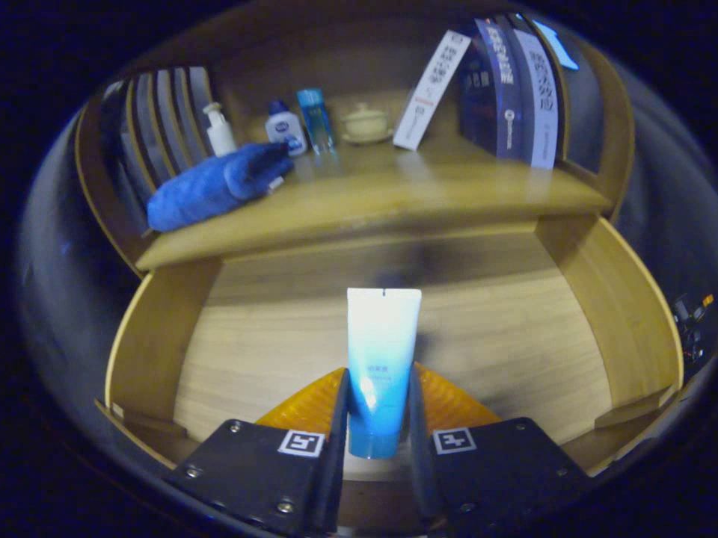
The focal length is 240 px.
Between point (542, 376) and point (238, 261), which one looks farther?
point (238, 261)

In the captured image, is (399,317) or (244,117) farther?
(244,117)

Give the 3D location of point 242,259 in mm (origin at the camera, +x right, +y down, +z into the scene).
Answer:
(-186, -18, 360)

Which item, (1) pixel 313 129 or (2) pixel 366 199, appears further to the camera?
(1) pixel 313 129

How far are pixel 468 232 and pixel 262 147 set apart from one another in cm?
30.0

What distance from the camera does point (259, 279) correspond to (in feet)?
1.050

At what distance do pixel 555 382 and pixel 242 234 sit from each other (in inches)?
12.85

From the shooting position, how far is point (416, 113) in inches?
9.77

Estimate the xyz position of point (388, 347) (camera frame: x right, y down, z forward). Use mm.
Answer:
(15, 48, 123)

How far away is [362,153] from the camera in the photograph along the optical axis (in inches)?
12.70

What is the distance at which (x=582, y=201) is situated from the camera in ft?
0.526

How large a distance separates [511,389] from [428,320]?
115 mm

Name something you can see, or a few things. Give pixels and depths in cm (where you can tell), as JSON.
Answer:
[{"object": "blue folded cloth pouch", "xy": [215, 186], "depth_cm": 20.5}, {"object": "clear blue bottle", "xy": [315, 120]}, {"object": "wooden drawer", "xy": [152, 336]}, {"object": "small white-and-blue bottle", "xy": [285, 128], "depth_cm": 34.3}, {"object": "white pump bottle", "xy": [221, 128], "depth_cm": 30.2}, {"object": "countertop", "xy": [421, 190], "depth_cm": 20.4}]

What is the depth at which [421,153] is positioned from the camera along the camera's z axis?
289 mm

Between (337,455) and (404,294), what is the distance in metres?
0.092

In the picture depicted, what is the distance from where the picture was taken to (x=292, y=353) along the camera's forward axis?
0.759ft

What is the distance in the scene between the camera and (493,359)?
0.185 meters

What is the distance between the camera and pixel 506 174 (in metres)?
0.213
